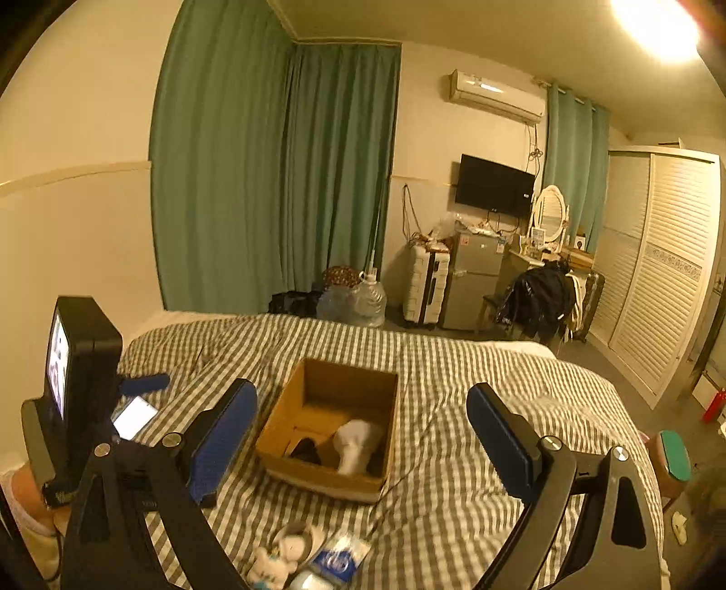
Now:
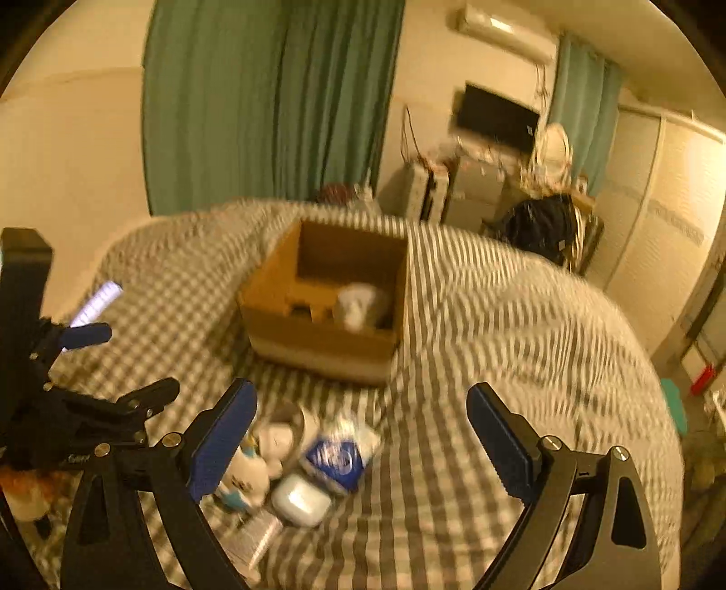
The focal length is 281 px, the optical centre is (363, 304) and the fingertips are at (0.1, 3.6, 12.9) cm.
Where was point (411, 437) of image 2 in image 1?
[392, 551]
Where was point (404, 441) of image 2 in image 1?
[386, 553]
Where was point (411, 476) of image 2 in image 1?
[389, 579]
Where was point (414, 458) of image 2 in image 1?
[391, 567]
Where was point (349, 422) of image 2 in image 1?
[346, 537]
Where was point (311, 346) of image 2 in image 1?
[316, 480]
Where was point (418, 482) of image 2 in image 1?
[393, 583]
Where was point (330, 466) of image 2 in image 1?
[331, 567]
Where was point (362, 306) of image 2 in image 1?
[358, 442]
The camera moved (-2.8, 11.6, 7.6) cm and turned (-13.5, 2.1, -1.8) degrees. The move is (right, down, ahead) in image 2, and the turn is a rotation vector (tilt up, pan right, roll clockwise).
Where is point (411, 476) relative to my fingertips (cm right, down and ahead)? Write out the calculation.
Match in image 1: (389, 579)
Lens distortion: large, but it has little effect on this depth
Corrected for the turn = (389, 579) rotated by (13.5, -2.1, 1.8) degrees = (369, 472)
Shift in x = 369 − 411 = -42 px
Pixels from centre = 369 − 363 = 6 px
Depth = (focal length × move right − pixels from centre × move ahead) / shift = (281 × (-2.8) − 6 × 7.6) / (-42) = (-786.8 − 45.6) / (-42) = -832.4 / (-42) = 19.8 cm
Right of the camera ≈ 4.0 cm
Down from the camera ≈ 14.2 cm
Offset = (right, down, depth) − fingertips = (4.0, 14.2, 19.8) − (0.1, 3.6, 12.9) = (3.9, 10.6, 6.9) cm
Between the fingers? no
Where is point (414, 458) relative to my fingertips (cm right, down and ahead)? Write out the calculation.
Match in image 1: (391, 567)
Lens distortion: large, but it has little effect on this depth
Corrected for the turn = (391, 567) rotated by (13.5, -2.1, 1.8) degrees = (371, 464)
Shift in x = 371 − 414 = -43 px
Pixels from centre = 371 − 363 = 8 px
Depth = (focal length × move right − pixels from centre × move ahead) / shift = (281 × (-2.8) − 8 × 7.6) / (-43) = (-786.8 − 60.8) / (-43) = -847.6 / (-43) = 19.7 cm
Right of the camera ≈ 4.1 cm
Down from the camera ≈ 12.3 cm
Offset = (right, down, depth) − fingertips = (4.1, 12.3, 19.7) − (0.1, 3.6, 12.9) = (4.0, 8.7, 6.8) cm
Between the fingers? no
